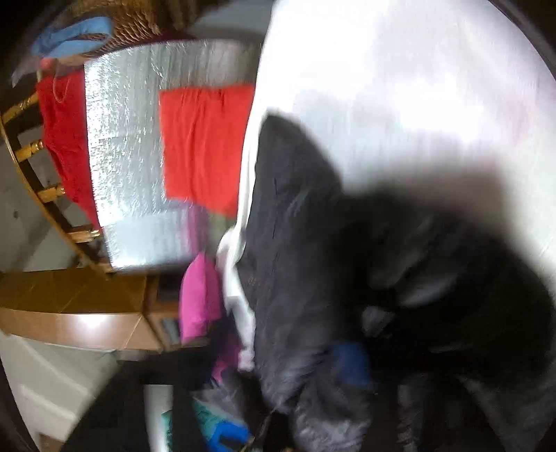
Depth-wise, the point at (x=156, y=194) exceeds the point at (x=441, y=154) by 626mm.
Depth-wise, the point at (x=260, y=95) exceeds the point at (x=355, y=68) by 202mm.
Depth-wise, the point at (x=186, y=247) exceeds the point at (x=417, y=131) by 811mm.
The camera's distance to the point at (x=105, y=238) comes out to 686mm.
